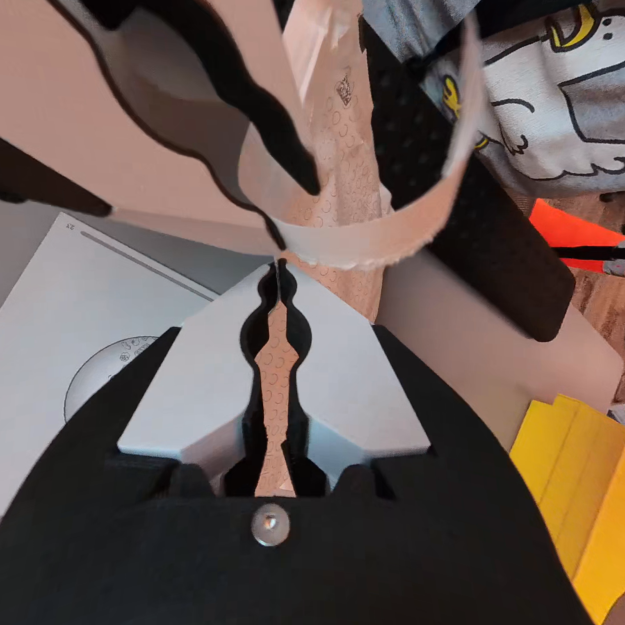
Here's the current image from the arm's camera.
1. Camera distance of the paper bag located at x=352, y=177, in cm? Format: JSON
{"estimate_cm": 17.5}
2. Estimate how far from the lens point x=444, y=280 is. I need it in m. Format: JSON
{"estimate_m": 0.360}
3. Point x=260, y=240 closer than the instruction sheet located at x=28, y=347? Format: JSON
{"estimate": true}
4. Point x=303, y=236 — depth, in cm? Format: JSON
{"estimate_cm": 11.1}
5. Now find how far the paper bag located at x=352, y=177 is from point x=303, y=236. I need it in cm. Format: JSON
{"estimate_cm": 8.3}
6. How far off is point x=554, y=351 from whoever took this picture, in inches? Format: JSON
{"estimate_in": 20.0}
